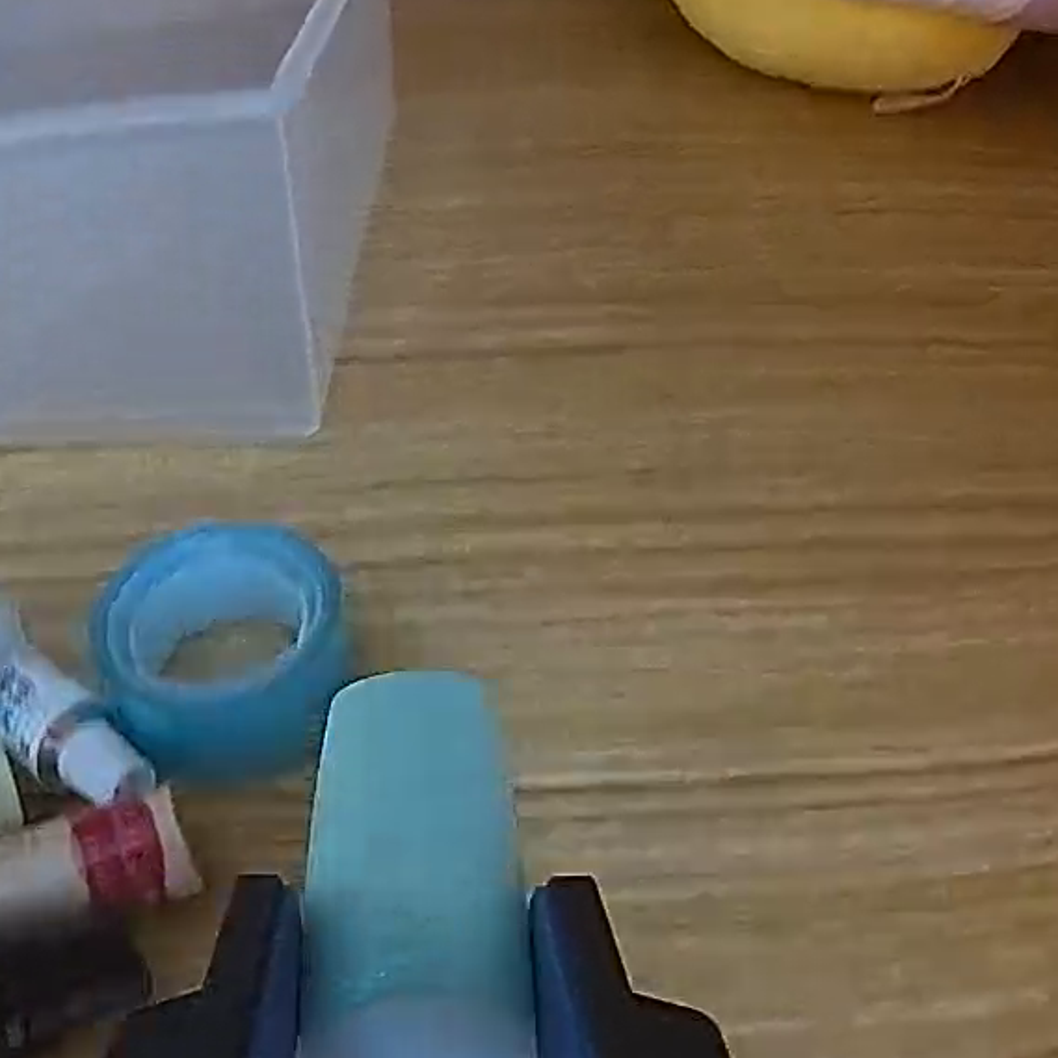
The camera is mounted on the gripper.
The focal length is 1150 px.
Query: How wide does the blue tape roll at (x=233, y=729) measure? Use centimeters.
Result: My estimate is 3.9 centimeters.
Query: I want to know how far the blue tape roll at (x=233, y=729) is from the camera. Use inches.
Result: Estimated at 6.4 inches.
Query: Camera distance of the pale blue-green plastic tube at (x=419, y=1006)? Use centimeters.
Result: 10.1 centimeters.
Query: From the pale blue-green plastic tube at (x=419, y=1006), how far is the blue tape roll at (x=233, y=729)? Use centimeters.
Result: They're about 6.8 centimeters apart.
